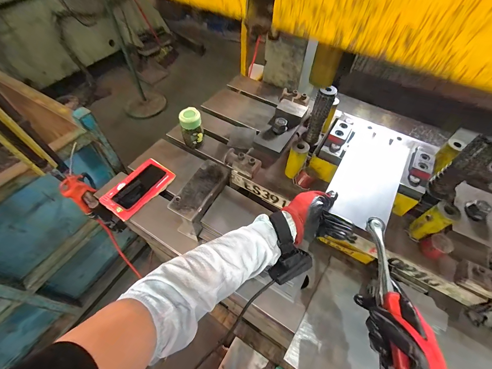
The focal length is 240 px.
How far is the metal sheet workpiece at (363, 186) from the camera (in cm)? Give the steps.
Opposite edges: (386, 141), (354, 224)
True span ~ 18.9 cm
Apparent span = sqrt((386 - 354)**2 + (224 - 141)**2) = 89 px
Depth = focal length * true span / apparent span = 240 * 18.9 / 89 = 51.0 cm
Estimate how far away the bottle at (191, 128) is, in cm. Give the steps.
Opposite edges: (188, 106), (195, 149)
True span ~ 14.1 cm
Apparent span = sqrt((195 - 188)**2 + (149 - 106)**2) = 44 px
Depth = focal length * true span / apparent span = 240 * 14.1 / 44 = 76.9 cm
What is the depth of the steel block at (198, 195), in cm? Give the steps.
Opposite edges: (216, 163), (178, 231)
True span ~ 19.3 cm
Apparent span = sqrt((216 - 178)**2 + (231 - 163)**2) = 78 px
Depth = focal length * true span / apparent span = 240 * 19.3 / 78 = 59.4 cm
